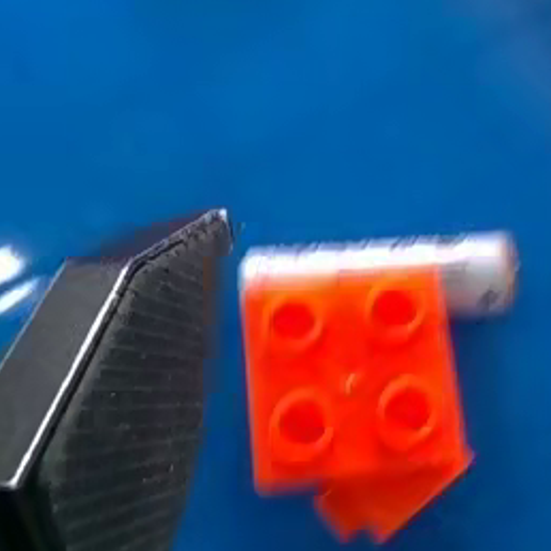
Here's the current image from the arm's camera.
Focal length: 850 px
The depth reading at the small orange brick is 12.7 centimetres.
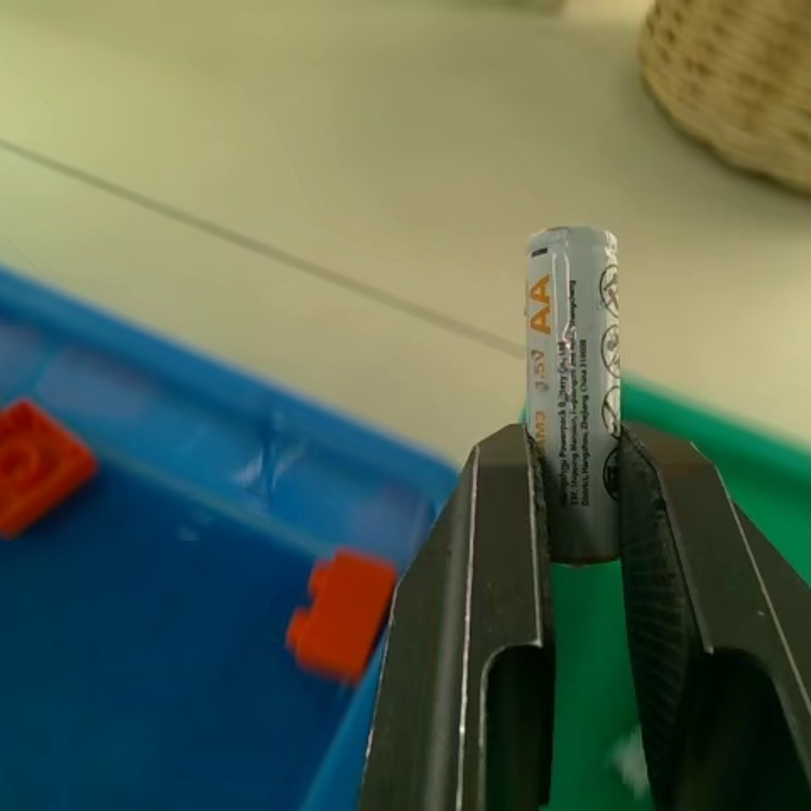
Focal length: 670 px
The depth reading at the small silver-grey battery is 9.0 centimetres.
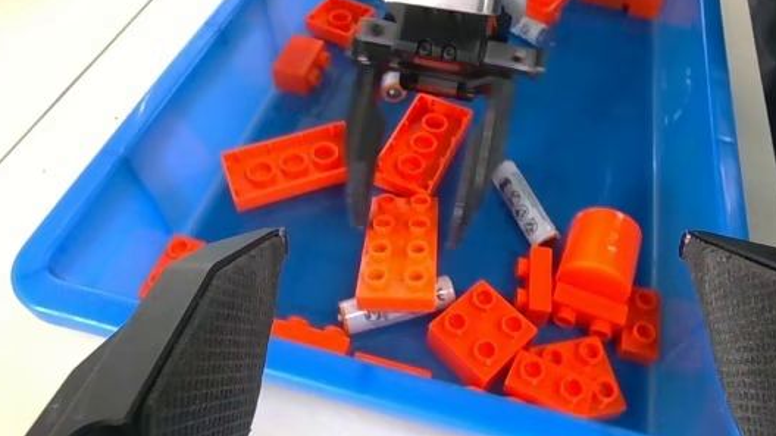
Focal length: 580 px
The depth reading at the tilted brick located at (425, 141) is 27.6 centimetres.
